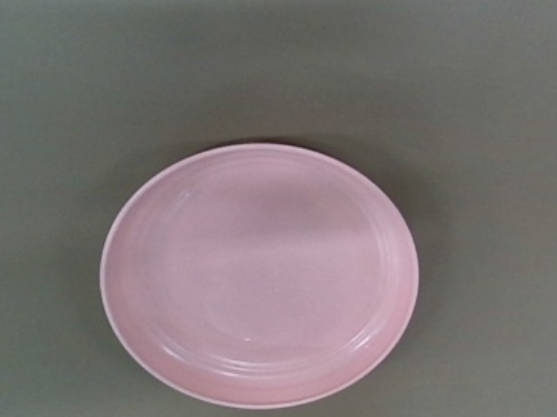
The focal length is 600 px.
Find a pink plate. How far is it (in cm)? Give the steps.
Location: (260, 267)
Opposite edges: (102, 275), (416, 275)
Size in pixels = 416 - 102 = 314 px
True size ≈ 19.6 cm
Depth = focal length * true size / size in pixels = 600 * 19.6 / 314 = 37.5 cm
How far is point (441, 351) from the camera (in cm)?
45.1
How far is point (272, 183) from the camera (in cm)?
36.7
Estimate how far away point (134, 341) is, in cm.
38.4
